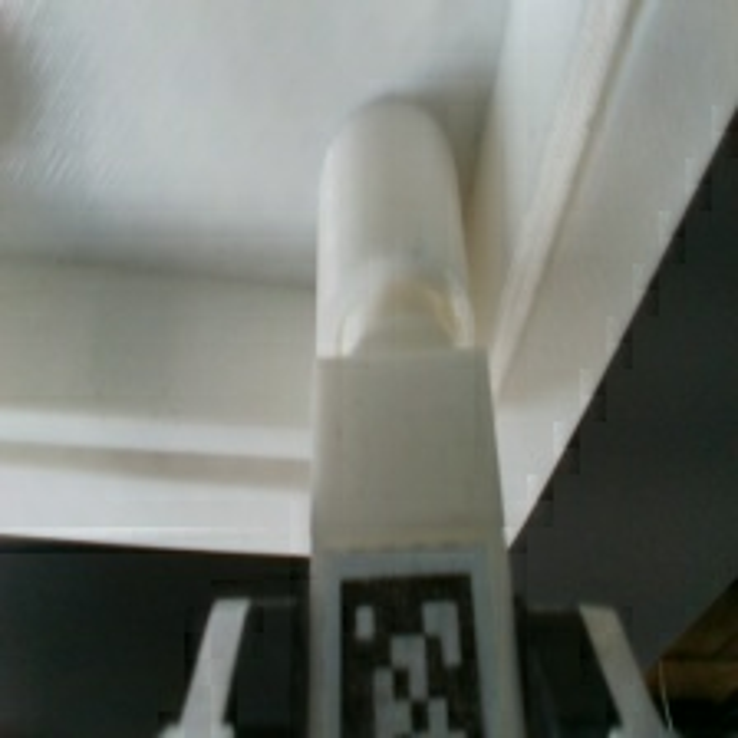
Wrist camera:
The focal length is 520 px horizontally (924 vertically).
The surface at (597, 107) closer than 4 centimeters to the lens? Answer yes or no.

no

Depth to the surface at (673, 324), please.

15.6 centimeters from the camera.

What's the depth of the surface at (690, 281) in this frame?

It's about 14.7 centimeters away.

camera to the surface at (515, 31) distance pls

Its depth is about 10.3 centimeters.

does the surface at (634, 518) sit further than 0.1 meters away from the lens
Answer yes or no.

yes

